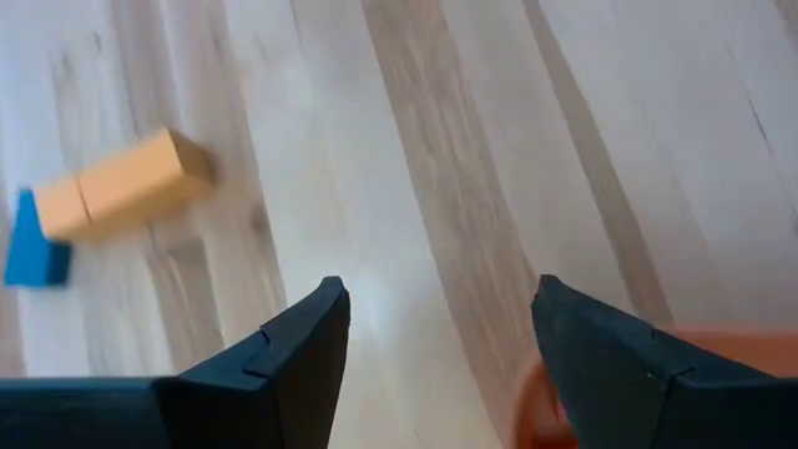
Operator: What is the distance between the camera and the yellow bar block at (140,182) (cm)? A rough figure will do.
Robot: 22
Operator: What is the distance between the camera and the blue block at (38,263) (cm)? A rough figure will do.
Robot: 24
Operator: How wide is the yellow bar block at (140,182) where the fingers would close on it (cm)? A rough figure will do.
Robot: 4
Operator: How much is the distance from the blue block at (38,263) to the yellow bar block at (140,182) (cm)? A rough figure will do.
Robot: 9
